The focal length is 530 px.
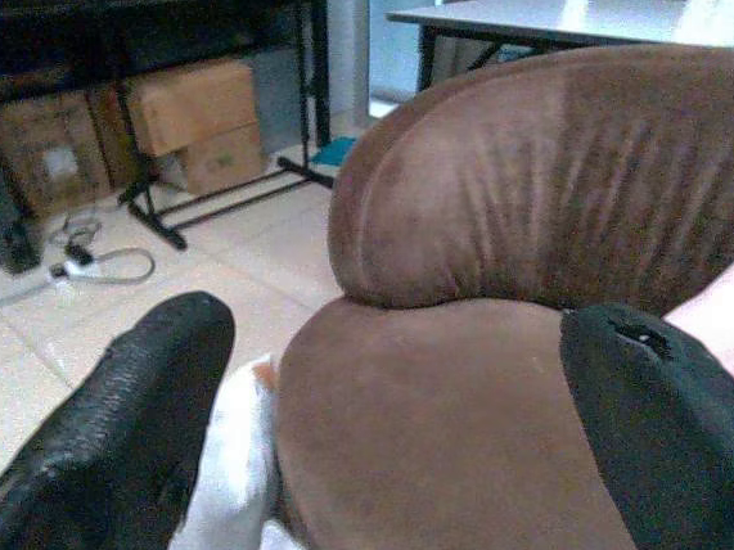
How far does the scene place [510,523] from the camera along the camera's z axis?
0.490 meters

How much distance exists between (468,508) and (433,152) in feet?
1.481

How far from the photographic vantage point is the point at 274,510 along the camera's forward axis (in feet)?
1.930

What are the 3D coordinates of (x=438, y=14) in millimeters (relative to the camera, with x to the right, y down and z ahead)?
(140, -505, 1028)

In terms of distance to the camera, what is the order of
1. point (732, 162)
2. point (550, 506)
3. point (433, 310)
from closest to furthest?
point (550, 506), point (732, 162), point (433, 310)

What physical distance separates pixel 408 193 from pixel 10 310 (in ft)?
3.974

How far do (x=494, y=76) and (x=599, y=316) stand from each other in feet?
2.466

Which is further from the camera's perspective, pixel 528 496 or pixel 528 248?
pixel 528 248

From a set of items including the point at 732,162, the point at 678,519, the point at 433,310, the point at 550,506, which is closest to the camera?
the point at 678,519

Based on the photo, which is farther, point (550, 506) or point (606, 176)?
point (606, 176)

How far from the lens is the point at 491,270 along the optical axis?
0.795 meters

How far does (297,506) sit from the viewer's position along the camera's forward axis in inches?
21.92

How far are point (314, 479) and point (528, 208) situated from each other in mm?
469

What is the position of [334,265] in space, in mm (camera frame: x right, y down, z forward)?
(-47, -14, 780)

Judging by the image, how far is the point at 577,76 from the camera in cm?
74.0

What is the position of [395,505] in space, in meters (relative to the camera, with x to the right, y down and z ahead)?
(0.028, 0.227, 0.514)

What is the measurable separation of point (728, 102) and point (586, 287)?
283mm

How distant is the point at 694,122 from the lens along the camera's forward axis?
0.666 m

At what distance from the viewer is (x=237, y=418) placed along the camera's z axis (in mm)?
665

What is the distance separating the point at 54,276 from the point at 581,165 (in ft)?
4.499

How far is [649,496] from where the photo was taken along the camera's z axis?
7.4cm

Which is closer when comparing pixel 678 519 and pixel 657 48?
pixel 678 519

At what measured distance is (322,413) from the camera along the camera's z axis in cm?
61.6
